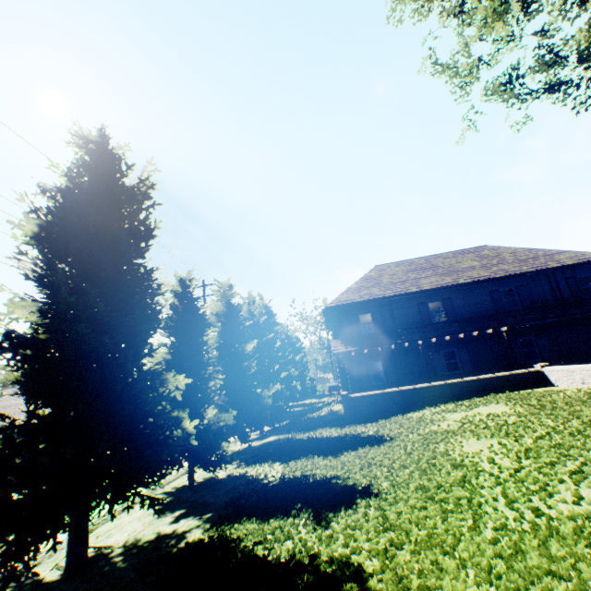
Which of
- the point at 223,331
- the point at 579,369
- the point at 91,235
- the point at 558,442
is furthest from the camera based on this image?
the point at 223,331

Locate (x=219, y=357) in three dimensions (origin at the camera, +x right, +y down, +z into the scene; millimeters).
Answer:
(-4548, 3721, 17641)

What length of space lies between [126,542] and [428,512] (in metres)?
7.77

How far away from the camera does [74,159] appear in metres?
9.73

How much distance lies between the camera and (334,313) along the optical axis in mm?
22188

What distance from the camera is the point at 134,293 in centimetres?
801

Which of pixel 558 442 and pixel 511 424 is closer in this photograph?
pixel 558 442

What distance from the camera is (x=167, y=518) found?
29.2ft

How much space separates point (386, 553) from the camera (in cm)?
410

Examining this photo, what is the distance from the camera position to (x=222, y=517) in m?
8.06

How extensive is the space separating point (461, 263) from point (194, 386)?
73.4 feet

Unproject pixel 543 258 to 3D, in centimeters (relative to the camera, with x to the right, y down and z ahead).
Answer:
(1852, -279, 2208)

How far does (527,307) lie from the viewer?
66.6ft

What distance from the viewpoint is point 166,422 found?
26.7 feet

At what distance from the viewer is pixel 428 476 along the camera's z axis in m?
6.20

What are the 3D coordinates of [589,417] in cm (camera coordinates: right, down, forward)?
(752, 313, 756)

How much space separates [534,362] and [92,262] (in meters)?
24.7

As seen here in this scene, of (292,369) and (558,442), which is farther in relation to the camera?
(292,369)

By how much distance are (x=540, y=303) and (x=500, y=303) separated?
2.51 meters

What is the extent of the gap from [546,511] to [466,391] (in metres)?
12.3

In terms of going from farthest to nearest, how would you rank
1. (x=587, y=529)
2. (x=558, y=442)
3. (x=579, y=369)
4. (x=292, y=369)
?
(x=292, y=369)
(x=579, y=369)
(x=558, y=442)
(x=587, y=529)

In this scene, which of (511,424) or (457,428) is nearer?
(511,424)

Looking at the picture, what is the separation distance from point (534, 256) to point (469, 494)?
24.4 m
